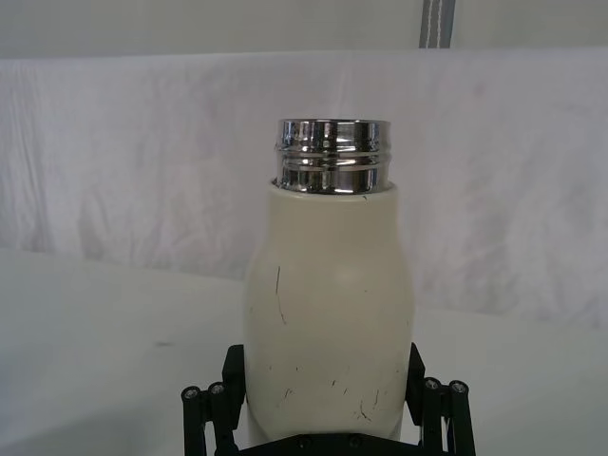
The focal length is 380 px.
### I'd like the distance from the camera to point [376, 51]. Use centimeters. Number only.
46.2

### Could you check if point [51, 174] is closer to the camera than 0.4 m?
no

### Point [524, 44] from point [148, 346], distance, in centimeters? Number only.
70.1

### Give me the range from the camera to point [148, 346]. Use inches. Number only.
14.8

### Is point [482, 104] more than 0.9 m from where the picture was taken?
no

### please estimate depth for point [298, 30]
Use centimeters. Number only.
69.9

